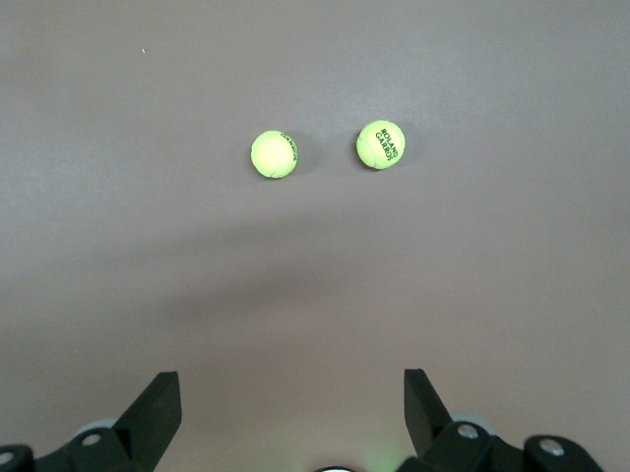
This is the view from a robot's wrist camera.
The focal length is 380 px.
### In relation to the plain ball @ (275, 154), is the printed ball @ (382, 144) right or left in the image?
Right

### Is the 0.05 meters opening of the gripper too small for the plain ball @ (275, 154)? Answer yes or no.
Yes

